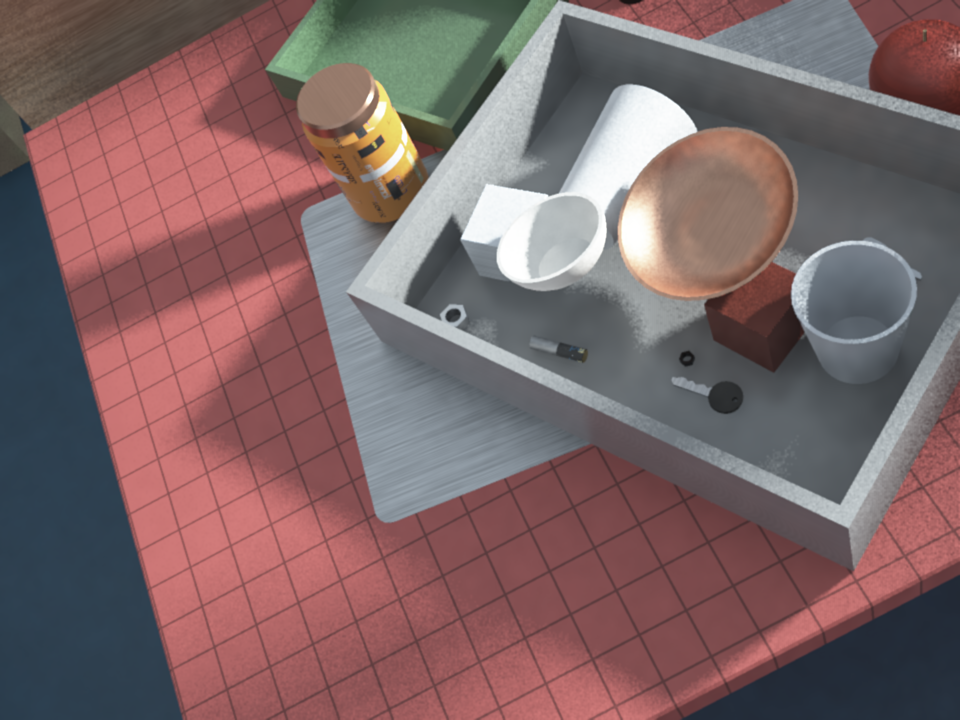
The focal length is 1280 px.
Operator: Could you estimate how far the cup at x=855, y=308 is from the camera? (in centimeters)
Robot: About 88.8 centimeters.
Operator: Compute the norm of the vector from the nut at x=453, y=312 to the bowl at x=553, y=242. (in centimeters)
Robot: About 10.3 centimeters.
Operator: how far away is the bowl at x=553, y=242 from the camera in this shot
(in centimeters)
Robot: About 94.3 centimeters.
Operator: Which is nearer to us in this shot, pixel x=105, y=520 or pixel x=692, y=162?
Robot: Pixel x=692, y=162.
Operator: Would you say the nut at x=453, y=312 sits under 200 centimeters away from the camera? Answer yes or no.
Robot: Yes.
